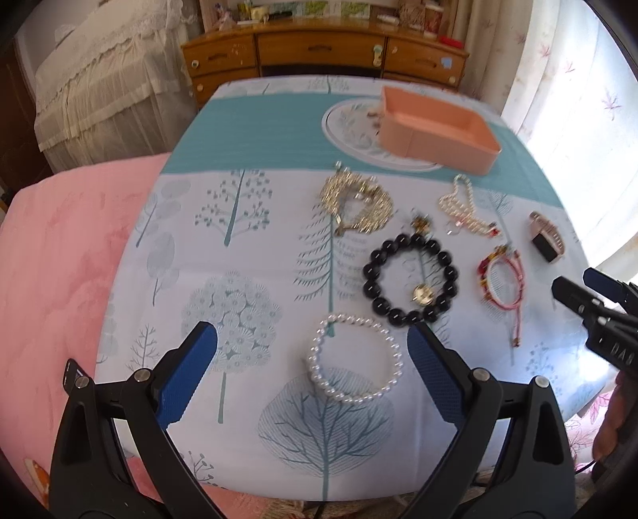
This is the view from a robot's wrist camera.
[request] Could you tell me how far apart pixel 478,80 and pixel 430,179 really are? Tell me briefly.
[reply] The real-world distance between pixel 478,80 and pixel 430,179 is approximately 34.6 inches.
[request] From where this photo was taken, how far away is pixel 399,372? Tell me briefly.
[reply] The depth of pixel 399,372 is 6.3 inches.
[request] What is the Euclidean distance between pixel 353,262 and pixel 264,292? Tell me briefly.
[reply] A string stretched from pixel 353,262 to pixel 264,292 would measure 3.2 inches.
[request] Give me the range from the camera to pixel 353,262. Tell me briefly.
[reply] Relative to the camera, pixel 353,262 sits at a depth of 8.3 inches.
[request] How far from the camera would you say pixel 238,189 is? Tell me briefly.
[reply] Along the camera's viewing axis, pixel 238,189 is 10.2 inches out.
